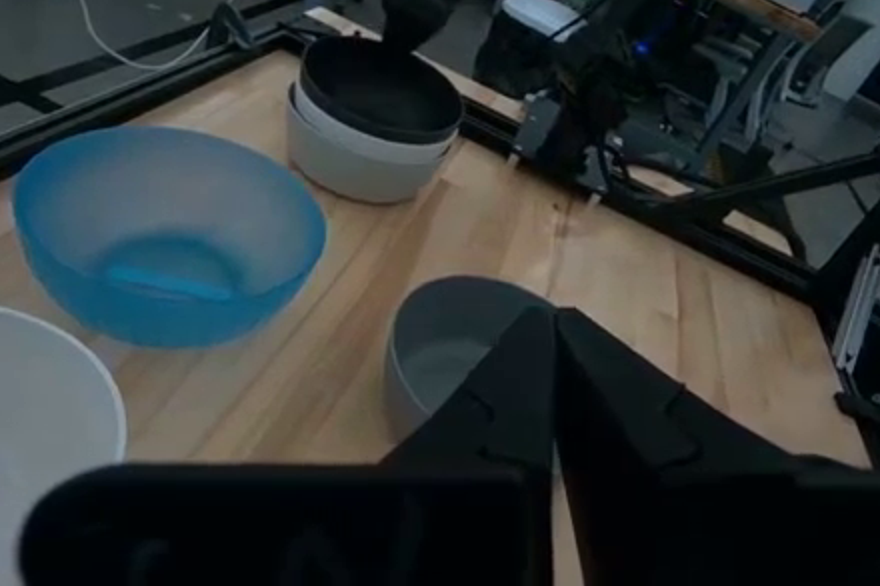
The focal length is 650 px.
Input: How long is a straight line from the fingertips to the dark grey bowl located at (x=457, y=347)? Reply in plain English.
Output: The Euclidean distance from the gripper fingertips to the dark grey bowl located at (x=457, y=347) is 36.5 cm.
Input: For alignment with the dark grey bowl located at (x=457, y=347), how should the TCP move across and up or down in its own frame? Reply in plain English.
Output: To line the gripper up with the dark grey bowl located at (x=457, y=347) in its own frame, it should move 4.3 cm to the left and 18.2 cm down.
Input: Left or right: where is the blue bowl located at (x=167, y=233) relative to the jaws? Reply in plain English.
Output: For alignment with the blue bowl located at (x=167, y=233), the direction of travel is left.
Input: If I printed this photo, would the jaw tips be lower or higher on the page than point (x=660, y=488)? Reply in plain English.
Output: In the photo, the jaw tips appear higher than point (x=660, y=488).
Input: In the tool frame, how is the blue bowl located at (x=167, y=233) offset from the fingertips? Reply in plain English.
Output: The fingertips will meet the blue bowl located at (x=167, y=233) after a gripper-frame move of 24.7 cm to the left, 10.0 cm down and 32.9 cm forward.
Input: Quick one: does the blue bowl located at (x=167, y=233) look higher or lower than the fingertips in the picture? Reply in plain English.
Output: The blue bowl located at (x=167, y=233) is higher in the picture.
